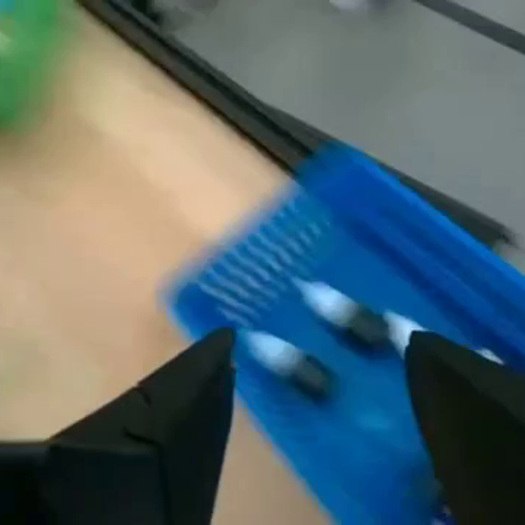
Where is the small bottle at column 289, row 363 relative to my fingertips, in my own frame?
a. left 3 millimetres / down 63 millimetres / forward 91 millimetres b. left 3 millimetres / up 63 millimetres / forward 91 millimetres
a. left 3 millimetres / down 63 millimetres / forward 91 millimetres
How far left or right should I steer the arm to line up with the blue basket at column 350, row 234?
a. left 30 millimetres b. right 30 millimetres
b. right 30 millimetres
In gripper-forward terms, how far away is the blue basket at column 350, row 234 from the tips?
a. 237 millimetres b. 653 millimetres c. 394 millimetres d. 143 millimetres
d. 143 millimetres
